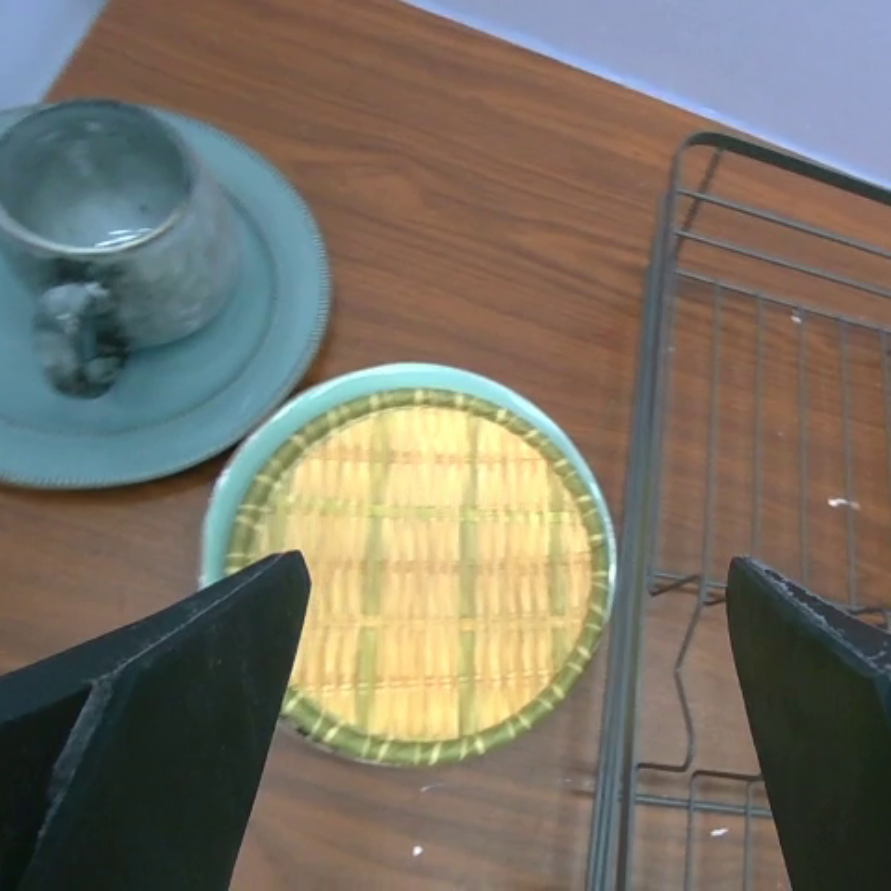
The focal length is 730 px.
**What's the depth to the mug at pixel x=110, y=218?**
30.6 cm or so.

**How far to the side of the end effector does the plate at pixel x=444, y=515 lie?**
About 4.6 cm to the left, I think.

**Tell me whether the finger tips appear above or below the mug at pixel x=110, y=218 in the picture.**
In the picture, the finger tips are below the mug at pixel x=110, y=218.

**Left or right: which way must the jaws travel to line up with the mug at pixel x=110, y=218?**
Pretty sure it's left.

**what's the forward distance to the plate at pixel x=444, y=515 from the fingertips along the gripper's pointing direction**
I'd say 13.9 cm.

